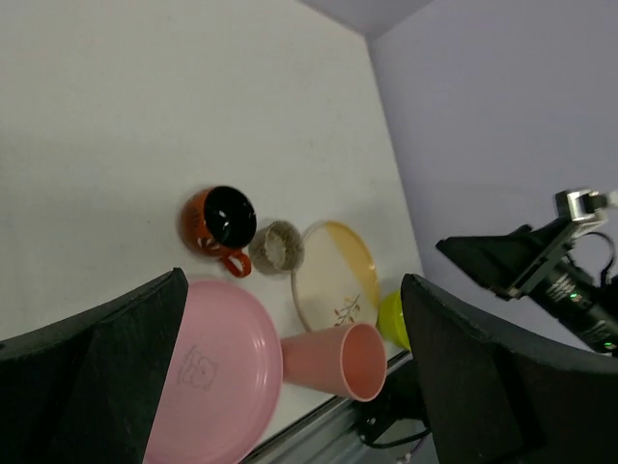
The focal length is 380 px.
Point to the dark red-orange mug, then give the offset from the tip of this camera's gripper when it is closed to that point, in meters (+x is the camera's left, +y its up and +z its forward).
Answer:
(220,220), offset (0.099, 0.034, 0.308)

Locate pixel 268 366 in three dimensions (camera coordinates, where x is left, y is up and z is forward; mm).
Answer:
(48, -164, 467)

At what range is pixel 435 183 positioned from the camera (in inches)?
33.82

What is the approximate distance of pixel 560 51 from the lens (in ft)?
2.233

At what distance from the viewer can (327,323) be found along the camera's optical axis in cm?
57.4

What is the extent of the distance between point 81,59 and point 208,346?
337 millimetres

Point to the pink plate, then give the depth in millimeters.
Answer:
(217, 377), 428 millimeters

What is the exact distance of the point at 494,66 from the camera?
0.754 meters

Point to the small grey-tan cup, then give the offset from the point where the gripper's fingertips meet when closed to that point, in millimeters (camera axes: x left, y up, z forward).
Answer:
(277, 246), offset (36, 0, 384)

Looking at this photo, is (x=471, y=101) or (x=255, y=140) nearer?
(x=255, y=140)

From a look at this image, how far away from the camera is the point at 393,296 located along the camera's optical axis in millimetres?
659

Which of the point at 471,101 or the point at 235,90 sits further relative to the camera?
the point at 471,101

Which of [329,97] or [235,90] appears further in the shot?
[329,97]

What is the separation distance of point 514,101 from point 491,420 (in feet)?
2.668

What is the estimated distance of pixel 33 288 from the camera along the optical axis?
1.058 ft

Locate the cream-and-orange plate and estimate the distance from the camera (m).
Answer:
(333,275), 0.610 m

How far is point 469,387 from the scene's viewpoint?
0.088m

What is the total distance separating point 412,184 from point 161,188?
627 mm

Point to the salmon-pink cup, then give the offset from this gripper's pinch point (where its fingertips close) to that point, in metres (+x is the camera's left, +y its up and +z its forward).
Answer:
[333, 360], offset (-0.034, -0.118, 0.259)

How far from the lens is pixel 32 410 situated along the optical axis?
6.8cm

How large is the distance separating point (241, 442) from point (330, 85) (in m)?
0.623

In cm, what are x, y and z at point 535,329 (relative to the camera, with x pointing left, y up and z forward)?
(-45.7, -19.0, 75.1)
